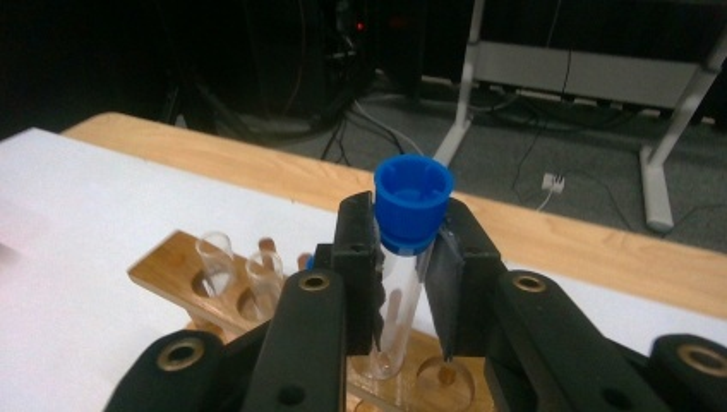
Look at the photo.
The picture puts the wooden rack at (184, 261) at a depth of 0.20 m.
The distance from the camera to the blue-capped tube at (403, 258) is 0.09 m.
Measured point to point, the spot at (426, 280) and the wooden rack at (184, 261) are 0.15 m apart.
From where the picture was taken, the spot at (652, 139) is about 1.61 m away.
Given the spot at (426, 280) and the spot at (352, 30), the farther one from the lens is the spot at (352, 30).
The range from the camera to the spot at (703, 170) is 1.44 m.
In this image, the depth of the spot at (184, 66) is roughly 1.40 m.
